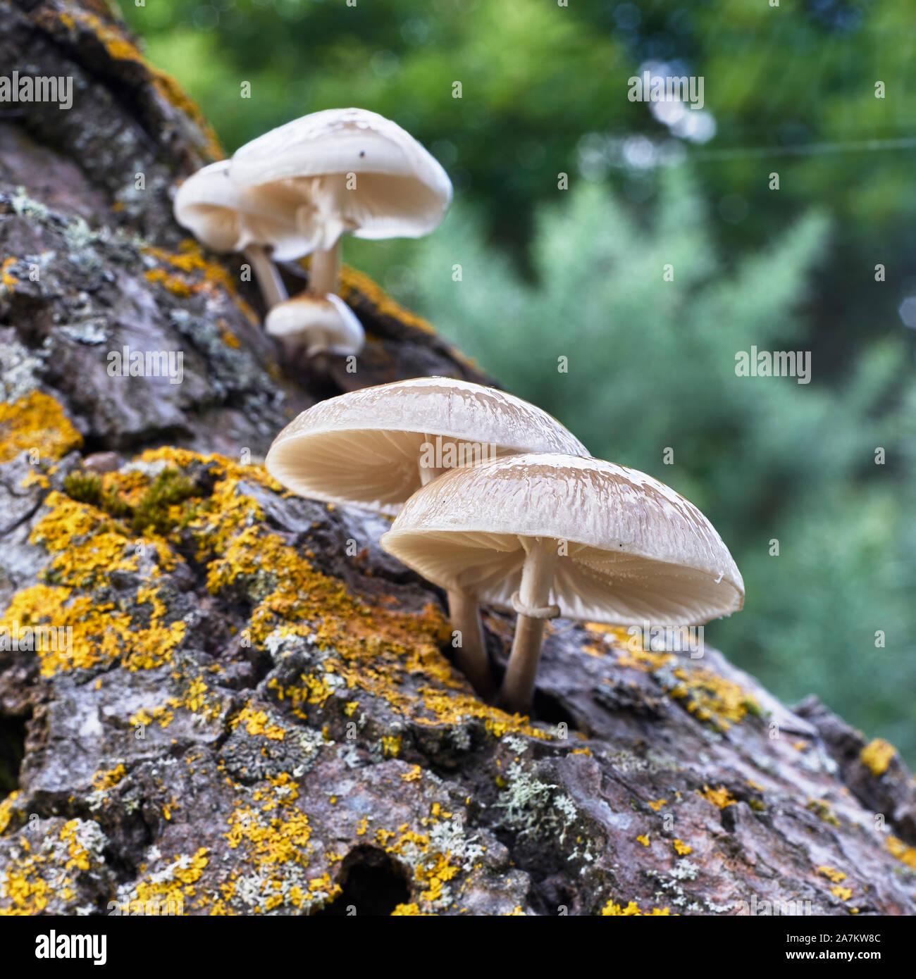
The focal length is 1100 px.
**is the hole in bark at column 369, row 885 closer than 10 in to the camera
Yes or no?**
Yes

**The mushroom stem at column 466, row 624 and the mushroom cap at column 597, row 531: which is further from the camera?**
The mushroom stem

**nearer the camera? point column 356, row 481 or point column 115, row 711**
Point column 115, row 711

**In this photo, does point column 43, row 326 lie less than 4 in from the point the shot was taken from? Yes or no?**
No

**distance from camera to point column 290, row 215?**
9.9 in

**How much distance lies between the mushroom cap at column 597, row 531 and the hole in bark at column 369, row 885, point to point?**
2.6 in

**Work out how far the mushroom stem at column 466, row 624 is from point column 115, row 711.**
2.5 in

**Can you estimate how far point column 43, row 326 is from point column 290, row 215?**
2.4 in

